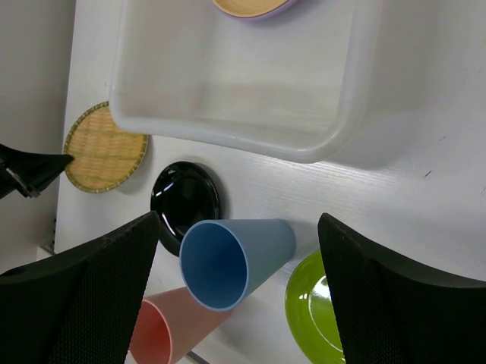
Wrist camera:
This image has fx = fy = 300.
From the fingertips, how far forward (along the gripper axis) is the plastic bin at pixel (228, 129)? Measure in centimeters. Answer in JSON.
=> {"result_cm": 13.2}
To center the gripper on the plastic bin at pixel (228, 129), go left or right? Answer in JSON.
=> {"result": "left"}
